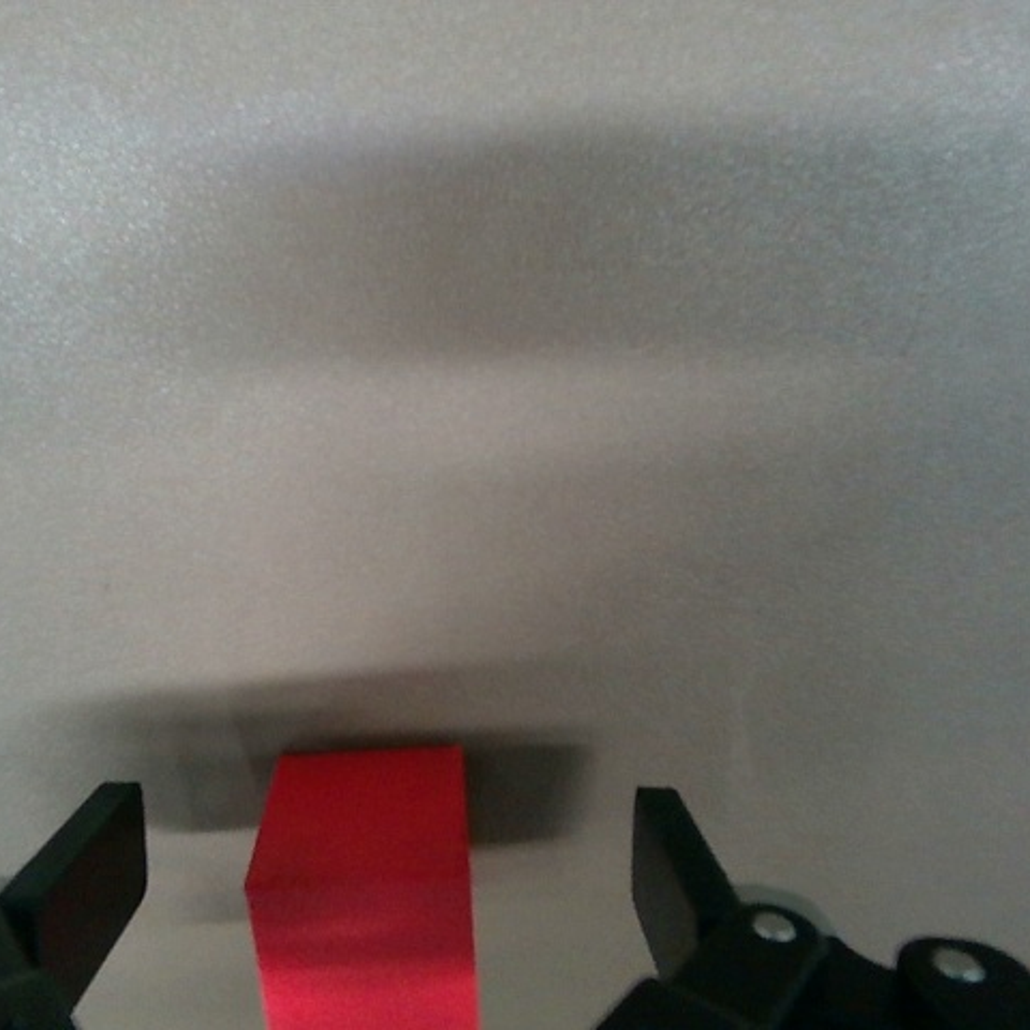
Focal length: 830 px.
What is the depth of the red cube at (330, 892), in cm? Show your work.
True size ~ 3.3 cm
Endpoints: (247, 896), (470, 886)
Size in the image = sqrt((470 - 247)**2 + (896 - 886)**2) = 223 px
Depth = focal length * true size / size in the image = 830 * 3.3 / 223 = 12.3 cm
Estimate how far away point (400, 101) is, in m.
0.12
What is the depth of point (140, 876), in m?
0.15
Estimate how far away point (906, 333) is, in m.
0.13
